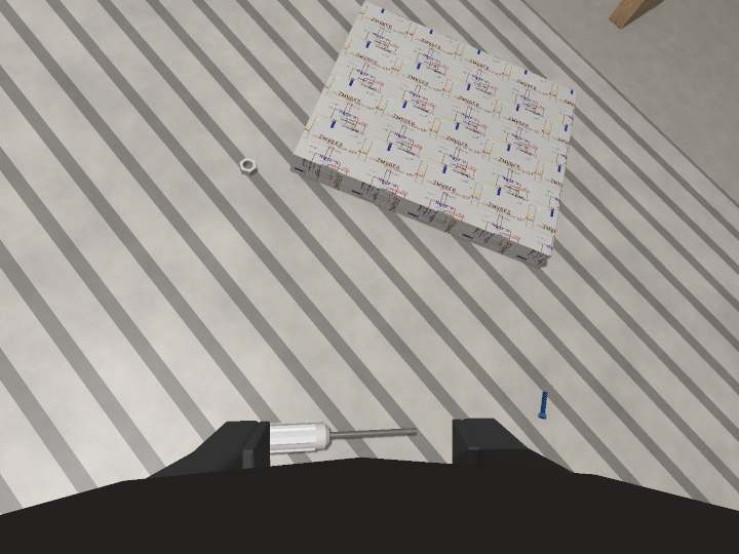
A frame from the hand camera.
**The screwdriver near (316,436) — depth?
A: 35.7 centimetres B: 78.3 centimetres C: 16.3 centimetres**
A

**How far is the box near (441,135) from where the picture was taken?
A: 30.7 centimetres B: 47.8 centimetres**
B

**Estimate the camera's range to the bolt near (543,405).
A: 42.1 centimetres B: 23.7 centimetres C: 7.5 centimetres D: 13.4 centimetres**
A

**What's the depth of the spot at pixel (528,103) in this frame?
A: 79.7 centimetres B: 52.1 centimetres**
B

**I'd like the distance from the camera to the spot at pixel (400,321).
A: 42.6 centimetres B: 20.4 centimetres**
A

